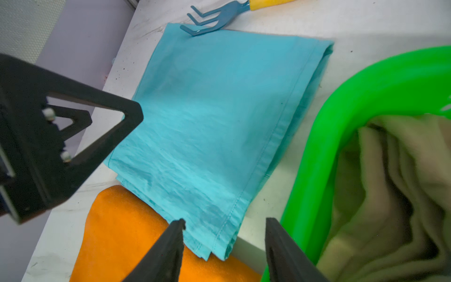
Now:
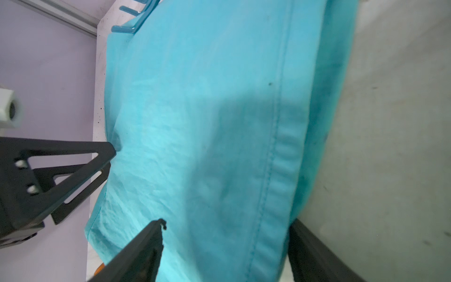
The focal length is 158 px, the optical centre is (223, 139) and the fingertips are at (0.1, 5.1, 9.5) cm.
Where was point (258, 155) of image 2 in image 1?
[267, 130]
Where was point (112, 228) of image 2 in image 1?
[138, 159]
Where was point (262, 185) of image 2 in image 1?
[265, 143]
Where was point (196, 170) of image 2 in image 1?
[228, 132]
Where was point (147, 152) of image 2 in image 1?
[186, 115]
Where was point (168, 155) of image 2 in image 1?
[206, 120]
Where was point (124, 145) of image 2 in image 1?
[163, 105]
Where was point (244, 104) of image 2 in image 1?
[267, 108]
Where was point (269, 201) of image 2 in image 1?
[267, 149]
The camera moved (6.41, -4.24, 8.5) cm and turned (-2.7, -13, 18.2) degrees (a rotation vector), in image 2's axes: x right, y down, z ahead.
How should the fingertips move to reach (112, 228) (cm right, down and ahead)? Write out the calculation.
In image 1: (138, 159)
Lens distortion: small
Without the rotation = (138, 159) rotated by (2.7, 13, -18.2) degrees = (188, 168)
Disparity in x = 188 − 112 = 76 px
Pixels from centre = 188 − 223 = -35 px
Depth = (focal length × move right − pixels from centre × move ahead) ÷ disparity = (158 × 6.41 − (-35) × 8.5) ÷ 76 = (1012.78 − (-297.5)) ÷ 76 = 1310.28 ÷ 76 = 17.2 cm
Right of the camera ≈ -12.0 cm
Down from the camera ≈ 9.0 cm
From the fingertips = (right, down, depth) − fingertips = (-12.0, 9.0, 17.2) − (0.1, 5.1, 9.5) = (-12.1, 3.9, 7.7) cm
Between the fingers? no
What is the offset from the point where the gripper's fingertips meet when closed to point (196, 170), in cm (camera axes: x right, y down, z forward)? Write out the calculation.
In image 1: (228, 132)
Lens distortion: small
Without the rotation = (228, 132) rotated by (2.7, 13, -18.2) degrees = (260, 117)
Disparity in x = 260 − 196 = 64 px
Pixels from centre = 260 − 223 = 37 px
Depth = (focal length × move right − pixels from centre × move ahead) ÷ disparity = (158 × 6.41 − 37 × 8.5) ÷ 64 = (1012.78 − 314.5) ÷ 64 = 698.28 ÷ 64 = 10.9 cm
Right of the camera ≈ -1.8 cm
Down from the camera ≈ 2.0 cm
From the fingertips = (right, down, depth) − fingertips = (-1.8, 2.0, 10.9) − (0.1, 5.1, 9.5) = (-1.9, -3.1, 1.4) cm
Between the fingers? no
